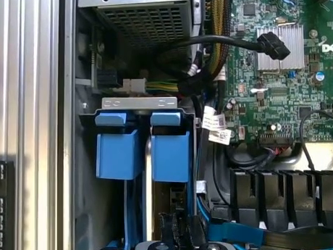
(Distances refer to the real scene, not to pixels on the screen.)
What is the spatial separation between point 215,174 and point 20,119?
0.241 m

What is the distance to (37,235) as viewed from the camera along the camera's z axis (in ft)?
1.116

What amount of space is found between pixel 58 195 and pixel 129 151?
4.6 cm

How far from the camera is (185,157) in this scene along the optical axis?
0.162m

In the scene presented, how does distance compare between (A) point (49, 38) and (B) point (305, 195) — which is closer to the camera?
(B) point (305, 195)

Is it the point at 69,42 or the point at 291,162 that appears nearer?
the point at 69,42

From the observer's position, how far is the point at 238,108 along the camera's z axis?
11.58 inches

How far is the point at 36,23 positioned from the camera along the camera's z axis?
0.344m

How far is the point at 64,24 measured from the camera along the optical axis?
6.14 inches

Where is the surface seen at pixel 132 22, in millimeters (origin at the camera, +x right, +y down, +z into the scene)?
(-22, -66, 182)

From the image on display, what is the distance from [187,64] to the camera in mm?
301

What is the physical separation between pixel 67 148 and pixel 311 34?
26.1 centimetres

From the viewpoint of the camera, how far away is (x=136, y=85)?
8.61 inches

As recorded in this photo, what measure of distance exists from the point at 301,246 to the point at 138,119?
120 mm

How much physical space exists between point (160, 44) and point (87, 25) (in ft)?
0.221

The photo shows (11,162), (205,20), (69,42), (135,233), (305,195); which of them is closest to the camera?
(69,42)

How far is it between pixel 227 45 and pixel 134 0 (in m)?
0.093

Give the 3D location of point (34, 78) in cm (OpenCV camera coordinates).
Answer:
(-16.2, -5.7, 34.3)

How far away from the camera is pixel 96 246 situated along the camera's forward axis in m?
0.201

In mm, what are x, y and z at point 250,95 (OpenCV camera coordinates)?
(85, -30, 293)

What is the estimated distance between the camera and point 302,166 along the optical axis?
0.983ft

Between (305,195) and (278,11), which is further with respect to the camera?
(278,11)

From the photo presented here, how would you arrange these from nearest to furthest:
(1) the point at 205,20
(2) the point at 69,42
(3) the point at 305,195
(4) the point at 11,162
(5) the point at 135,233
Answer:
(2) the point at 69,42 → (5) the point at 135,233 → (3) the point at 305,195 → (1) the point at 205,20 → (4) the point at 11,162
